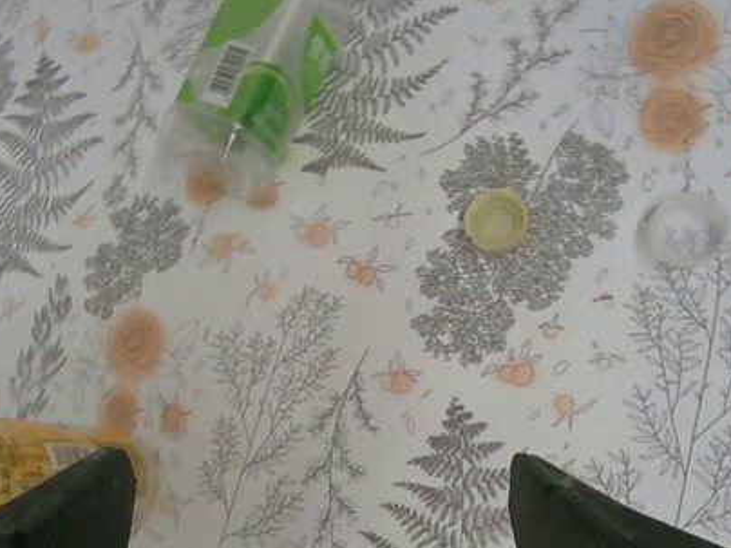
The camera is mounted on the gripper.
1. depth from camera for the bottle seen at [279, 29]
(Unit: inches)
14.0in
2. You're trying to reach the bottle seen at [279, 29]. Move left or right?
left
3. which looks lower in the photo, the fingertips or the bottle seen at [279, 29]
the fingertips
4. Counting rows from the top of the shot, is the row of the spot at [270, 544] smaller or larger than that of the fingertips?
larger
